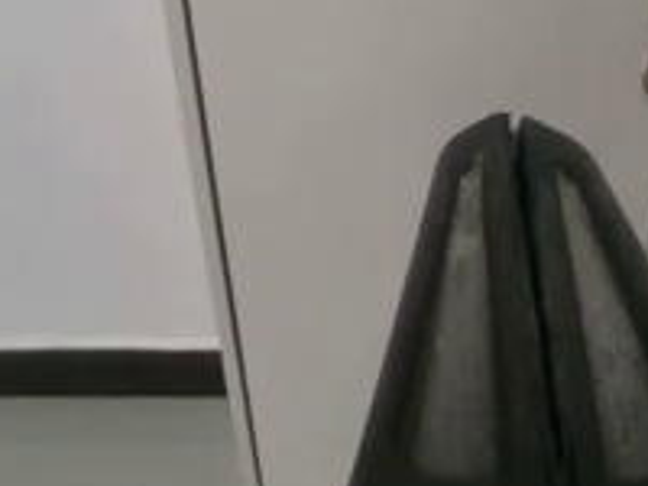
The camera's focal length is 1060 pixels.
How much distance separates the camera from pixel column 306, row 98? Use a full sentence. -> The z-distance from the camera to pixel column 306, row 98 is 47.5 centimeters.
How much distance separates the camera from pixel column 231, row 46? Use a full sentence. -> The z-distance from the camera to pixel column 231, row 46 is 45.7 centimeters.
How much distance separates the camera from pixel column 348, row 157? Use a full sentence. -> The z-distance from the camera to pixel column 348, row 157 is 49.8 centimeters.
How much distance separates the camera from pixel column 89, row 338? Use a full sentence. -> The z-distance from the camera to pixel column 89, row 338 is 98.7 centimeters.
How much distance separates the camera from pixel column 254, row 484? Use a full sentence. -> The z-distance from the camera to pixel column 254, row 484 is 69.5 centimeters.
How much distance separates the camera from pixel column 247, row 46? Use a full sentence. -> The z-distance from the camera to pixel column 247, row 46 is 45.6 centimeters.
